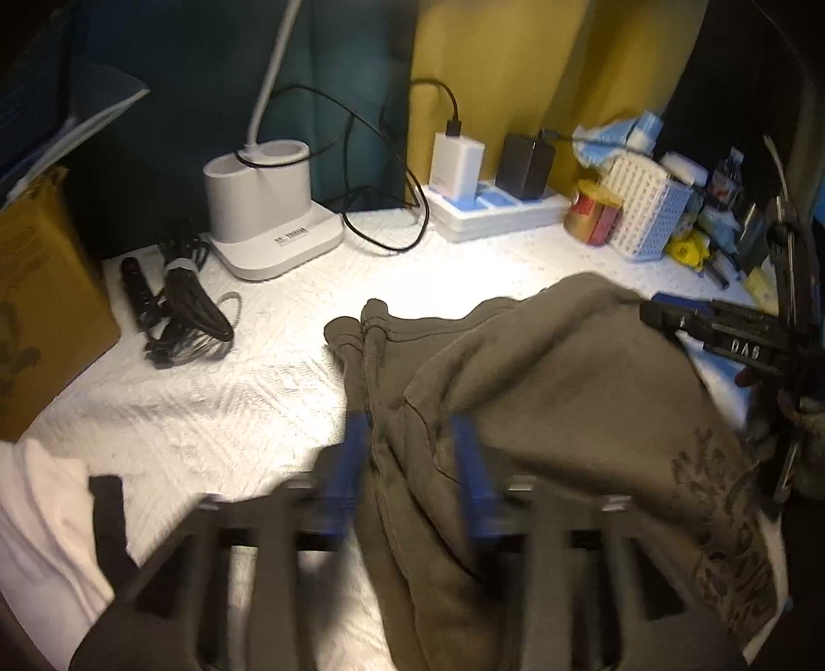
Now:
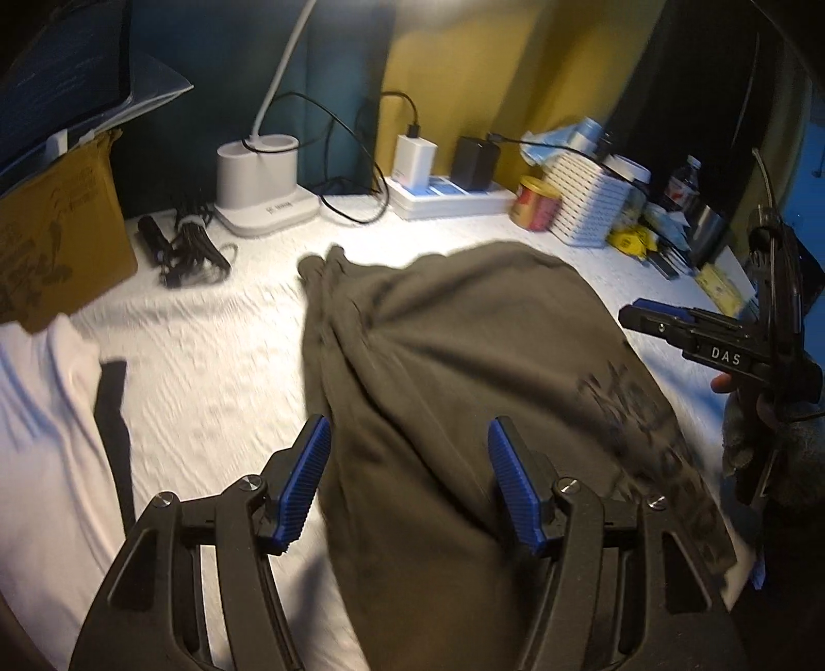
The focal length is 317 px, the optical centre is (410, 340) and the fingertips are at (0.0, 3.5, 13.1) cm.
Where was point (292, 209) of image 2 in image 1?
[307, 237]
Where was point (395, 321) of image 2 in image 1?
[468, 415]
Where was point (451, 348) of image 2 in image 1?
[541, 448]
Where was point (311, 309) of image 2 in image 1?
[351, 405]
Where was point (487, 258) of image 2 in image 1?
[567, 304]
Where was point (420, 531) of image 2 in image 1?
out of view
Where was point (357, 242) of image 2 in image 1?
[395, 277]
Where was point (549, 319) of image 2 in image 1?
[637, 381]
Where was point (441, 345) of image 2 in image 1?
[528, 446]
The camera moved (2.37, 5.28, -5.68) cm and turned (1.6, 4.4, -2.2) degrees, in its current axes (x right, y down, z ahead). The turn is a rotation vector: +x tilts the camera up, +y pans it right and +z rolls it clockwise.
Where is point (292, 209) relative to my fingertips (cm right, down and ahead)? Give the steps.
In image 1: (307, 237)
Lens distortion: too large to triangulate
Estimated depth ≈ 28.2 cm
Right of the camera ≈ -11.8 cm
Down from the camera ≈ -13.1 cm
From the fingertips = (right, down, depth) − fingertips = (-11.8, -13.1, 28.2) − (0.0, 3.5, 13.1) = (-11.8, -16.6, 15.1) cm
Between the fingers? no
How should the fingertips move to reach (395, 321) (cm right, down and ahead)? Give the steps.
In image 1: (468, 415)
Lens distortion: small
Corrected for the turn = (468, 415) rotated by (-1.6, -4.4, 2.2) degrees = (440, 425)
Shift in y = 425 − 321 = 104 px
Pixels from centre = 425 − 340 = 85 px
Depth = (focal length × move down − pixels from centre × move ahead) / shift = (317 × 5.28 − 85 × (-5.68)) / 104 = (1673.76 − (-482.8)) / 104 = 2156.56 / 104 = 20.7 cm
Right of the camera = (x − centre x) × depth / focal length = (395 − 410) × 20.7 / 317 = -1.0 cm
Down from the camera = (y − centre y) × depth / focal length = (321 − 340) × 20.7 / 317 = -1.2 cm
From the fingertips = (right, down, depth) − fingertips = (-1.0, -1.2, 20.7) − (0.0, 3.5, 13.1) = (-1.0, -4.7, 7.6) cm
Between the fingers? no
